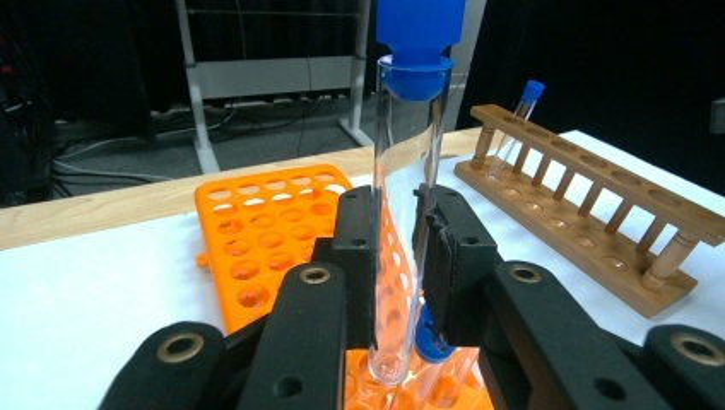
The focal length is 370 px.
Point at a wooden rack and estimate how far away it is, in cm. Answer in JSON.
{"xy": [643, 277], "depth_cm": 30.1}
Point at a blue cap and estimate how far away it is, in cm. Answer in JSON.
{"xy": [534, 87], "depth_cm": 35.3}
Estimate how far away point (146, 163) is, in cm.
158.3
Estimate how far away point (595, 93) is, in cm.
112.3
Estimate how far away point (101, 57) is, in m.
1.34
